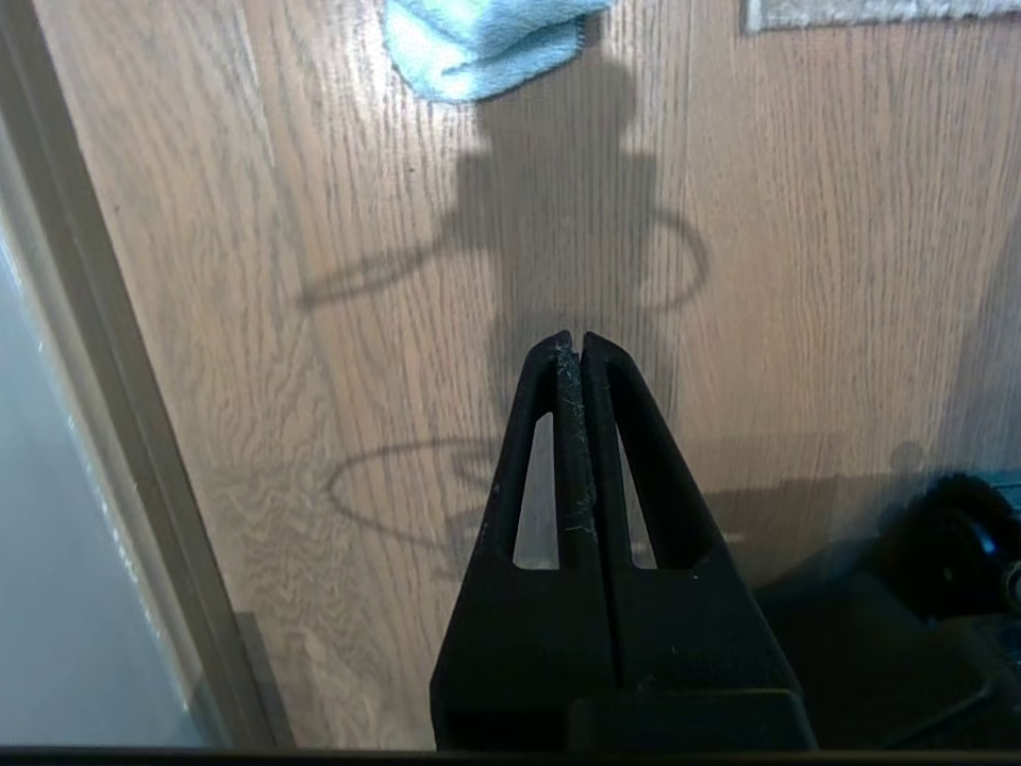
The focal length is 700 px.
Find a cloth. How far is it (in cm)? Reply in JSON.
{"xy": [471, 46], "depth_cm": 37.2}
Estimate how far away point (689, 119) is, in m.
0.42
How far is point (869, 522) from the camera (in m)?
0.56
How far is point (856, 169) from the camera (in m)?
0.43
